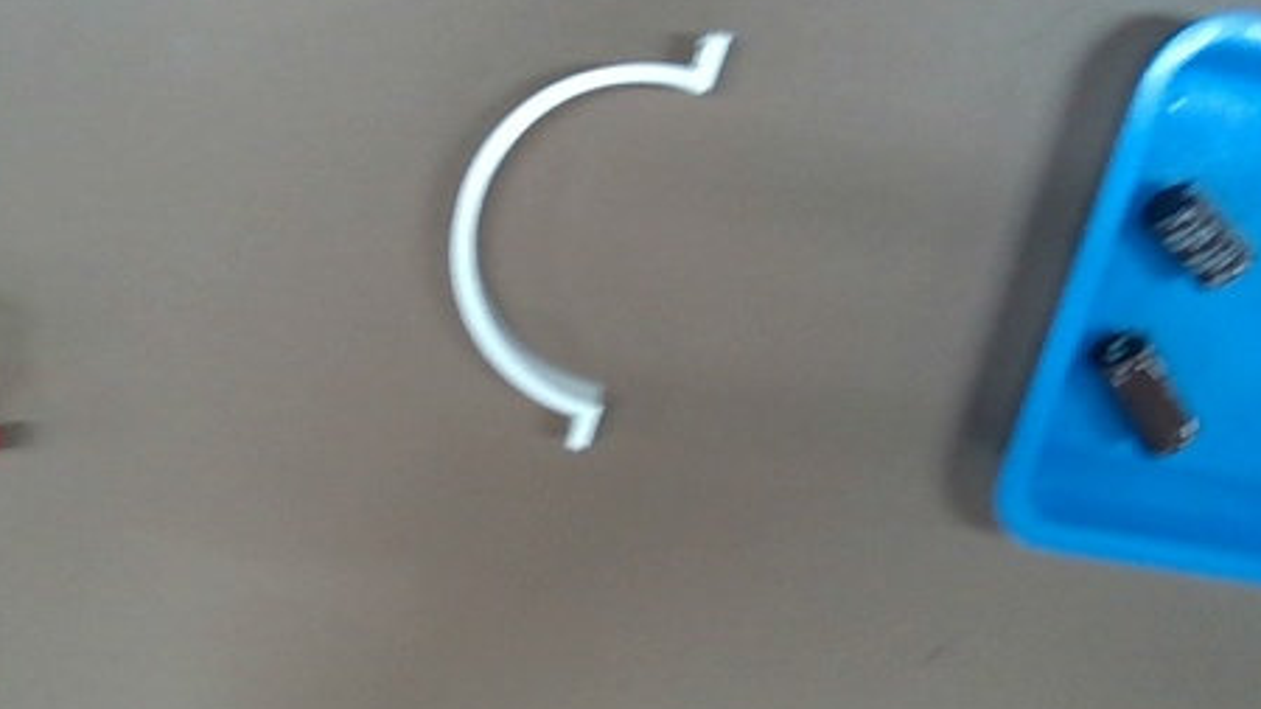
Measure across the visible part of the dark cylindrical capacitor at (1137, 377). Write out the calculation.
True size ≈ 6.7 cm
Endpoints: (1113, 335), (1179, 449)
Apparent size = √((1179 - 1113)² + (449 - 335)²) = 132 px
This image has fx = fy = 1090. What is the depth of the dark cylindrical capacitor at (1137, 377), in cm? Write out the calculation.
Distance = focal length × true size / apparent size = 1090 × 6.7 / 132 = 55.3 cm
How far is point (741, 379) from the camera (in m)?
0.543
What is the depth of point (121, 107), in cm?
48.5
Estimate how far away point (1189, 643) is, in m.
0.612
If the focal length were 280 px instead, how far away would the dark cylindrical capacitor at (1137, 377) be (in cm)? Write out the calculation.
Distance = focal length × true size / apparent size = 280 × 6.7 / 132 = 14.2 cm
